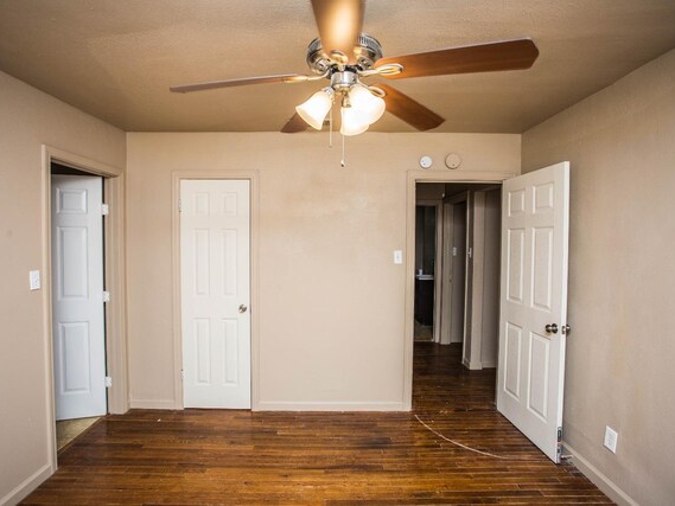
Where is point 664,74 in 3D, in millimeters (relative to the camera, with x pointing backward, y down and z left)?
(-1817, -898, -1638)

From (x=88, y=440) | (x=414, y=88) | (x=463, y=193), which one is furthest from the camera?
(x=463, y=193)

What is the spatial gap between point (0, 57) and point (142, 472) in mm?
2499

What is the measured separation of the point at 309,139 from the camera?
10.1 ft

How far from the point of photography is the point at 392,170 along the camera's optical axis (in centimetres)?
309

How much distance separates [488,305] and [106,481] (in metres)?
3.91

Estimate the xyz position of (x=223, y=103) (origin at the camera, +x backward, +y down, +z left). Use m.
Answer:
(-2.40, -1.01, 0.77)

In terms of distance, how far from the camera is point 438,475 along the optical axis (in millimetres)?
2285

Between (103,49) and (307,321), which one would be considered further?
(307,321)

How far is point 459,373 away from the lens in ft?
13.4

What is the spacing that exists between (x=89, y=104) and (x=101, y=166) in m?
0.47

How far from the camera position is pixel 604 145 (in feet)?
7.26

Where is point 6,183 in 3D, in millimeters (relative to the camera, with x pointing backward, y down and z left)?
(-1940, -388, 1837)

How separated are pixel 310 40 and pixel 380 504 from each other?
8.10 ft

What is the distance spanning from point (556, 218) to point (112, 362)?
142 inches

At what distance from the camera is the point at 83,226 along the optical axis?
9.47 ft

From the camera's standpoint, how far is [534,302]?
262 cm

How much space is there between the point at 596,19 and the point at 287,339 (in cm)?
280

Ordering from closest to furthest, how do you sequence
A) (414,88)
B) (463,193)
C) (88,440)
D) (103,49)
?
(103,49) < (414,88) < (88,440) < (463,193)

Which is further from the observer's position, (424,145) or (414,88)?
(424,145)

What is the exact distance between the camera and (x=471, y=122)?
2.82 metres

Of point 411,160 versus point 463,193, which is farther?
point 463,193

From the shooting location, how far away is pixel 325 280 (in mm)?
3118
